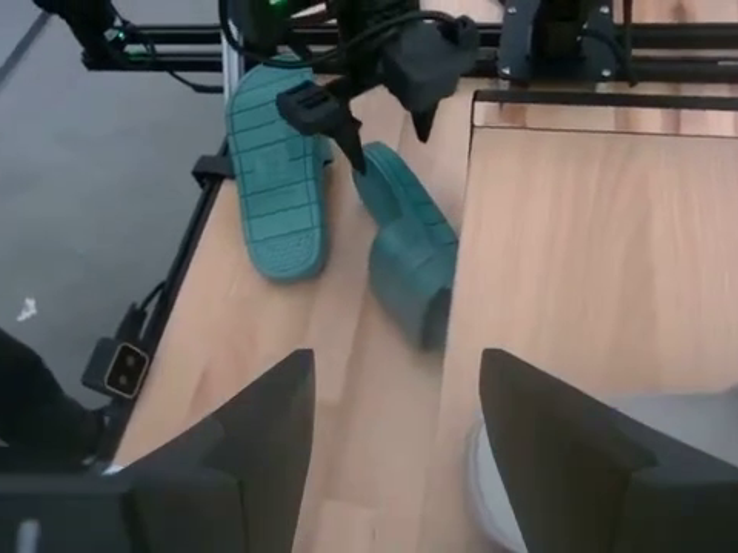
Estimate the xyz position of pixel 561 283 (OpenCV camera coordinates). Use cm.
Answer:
(11.9, 0.4, 30.9)

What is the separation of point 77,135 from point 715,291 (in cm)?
218.6

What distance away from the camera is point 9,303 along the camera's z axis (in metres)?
1.59

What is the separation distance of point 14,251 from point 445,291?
1.84 meters

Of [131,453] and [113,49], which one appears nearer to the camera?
[131,453]

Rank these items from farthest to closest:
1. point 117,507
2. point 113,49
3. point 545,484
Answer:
point 113,49 → point 545,484 → point 117,507

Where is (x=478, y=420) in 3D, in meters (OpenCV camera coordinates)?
(0.060, 0.079, 0.273)

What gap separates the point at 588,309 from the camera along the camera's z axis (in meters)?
0.30

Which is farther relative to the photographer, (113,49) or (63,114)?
(63,114)

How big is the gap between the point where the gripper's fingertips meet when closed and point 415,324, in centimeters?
30.7

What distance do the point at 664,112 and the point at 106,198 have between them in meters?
1.74

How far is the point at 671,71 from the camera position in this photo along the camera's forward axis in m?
0.55

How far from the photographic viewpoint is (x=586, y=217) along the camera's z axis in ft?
1.08

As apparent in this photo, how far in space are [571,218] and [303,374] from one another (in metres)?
0.28

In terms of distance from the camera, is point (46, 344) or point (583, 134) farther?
point (46, 344)

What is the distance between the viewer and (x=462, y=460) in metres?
0.27

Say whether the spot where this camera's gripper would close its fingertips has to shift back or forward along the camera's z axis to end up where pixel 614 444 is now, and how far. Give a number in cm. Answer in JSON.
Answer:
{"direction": "back", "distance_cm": 4.5}

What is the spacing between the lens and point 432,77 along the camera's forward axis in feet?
1.12

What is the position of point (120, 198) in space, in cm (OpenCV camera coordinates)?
(-87.8, -27.4, 173.0)

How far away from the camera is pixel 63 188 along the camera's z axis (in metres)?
1.80

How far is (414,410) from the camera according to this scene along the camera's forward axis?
431 millimetres

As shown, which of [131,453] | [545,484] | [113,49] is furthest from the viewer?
[113,49]

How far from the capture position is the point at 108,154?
184.7 centimetres

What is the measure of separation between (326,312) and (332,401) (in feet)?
0.29

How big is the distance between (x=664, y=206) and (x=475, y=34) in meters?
0.18

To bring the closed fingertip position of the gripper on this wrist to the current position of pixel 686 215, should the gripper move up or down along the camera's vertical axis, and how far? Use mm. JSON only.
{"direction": "up", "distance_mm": 58}

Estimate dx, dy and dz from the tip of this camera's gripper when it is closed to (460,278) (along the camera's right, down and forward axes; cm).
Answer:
(5.0, -1.8, 21.1)
